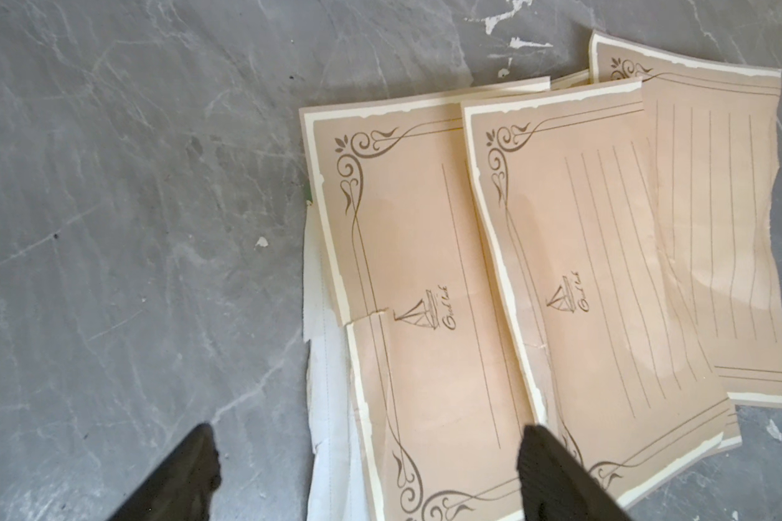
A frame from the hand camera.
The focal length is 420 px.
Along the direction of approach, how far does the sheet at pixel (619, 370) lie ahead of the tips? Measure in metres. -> 0.088
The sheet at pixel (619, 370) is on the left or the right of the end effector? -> right
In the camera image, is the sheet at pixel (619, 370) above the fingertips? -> yes
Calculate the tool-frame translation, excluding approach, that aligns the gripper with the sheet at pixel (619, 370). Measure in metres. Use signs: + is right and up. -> 0.126, -0.070
